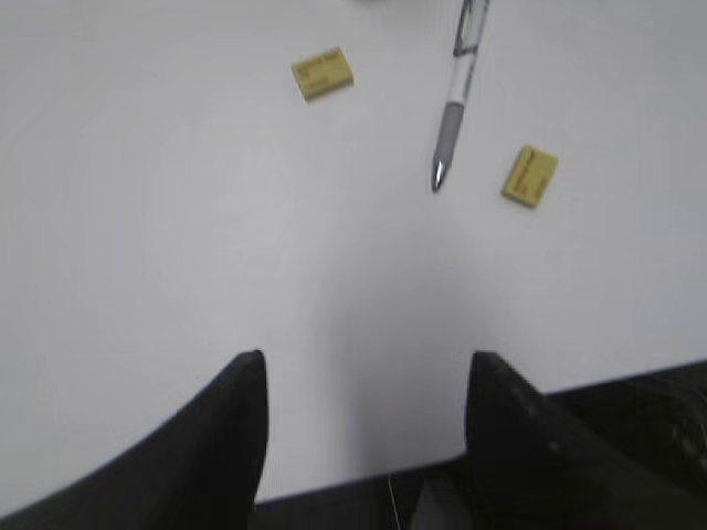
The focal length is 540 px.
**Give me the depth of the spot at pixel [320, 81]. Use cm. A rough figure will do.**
32 centimeters

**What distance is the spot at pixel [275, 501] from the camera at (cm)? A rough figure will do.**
30 centimeters

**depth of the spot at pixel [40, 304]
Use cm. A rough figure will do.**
32 centimeters

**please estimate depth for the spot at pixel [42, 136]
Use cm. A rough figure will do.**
33 centimeters

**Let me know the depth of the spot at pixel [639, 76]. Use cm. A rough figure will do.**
33 centimeters

